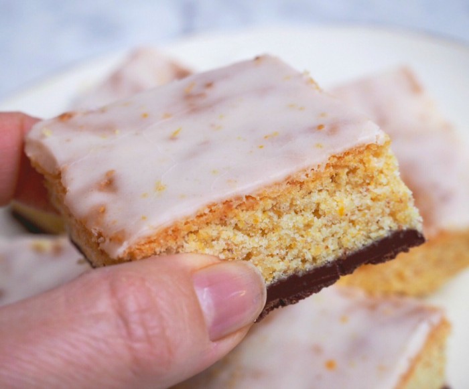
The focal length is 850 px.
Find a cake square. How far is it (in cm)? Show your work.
Pixel: (230, 179)
Endpoints: (26, 152), (412, 200)
Size in pixels = sqrt((412 - 26)^2 + (200 - 152)^2) = 389 px
Actual size ≈ 6.7 cm
Depth = focal length * actual size / size in pixels = 850 * 6.7 / 389 = 14.6 cm
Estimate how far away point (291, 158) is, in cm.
14.0
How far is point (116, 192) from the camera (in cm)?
14.1
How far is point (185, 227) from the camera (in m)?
0.14
